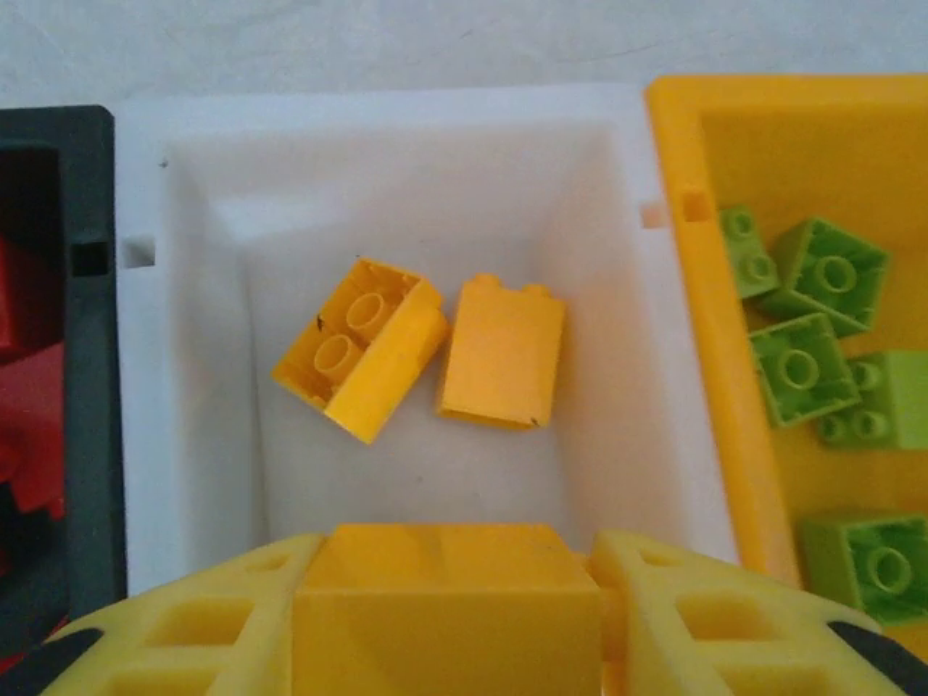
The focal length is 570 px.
- the yellow-orange lego located at (461, 609) or the green lego located at (833, 271) in front: yellow-orange lego
- gripper opening for the yellow lego located at (369, 344) (mm): 37
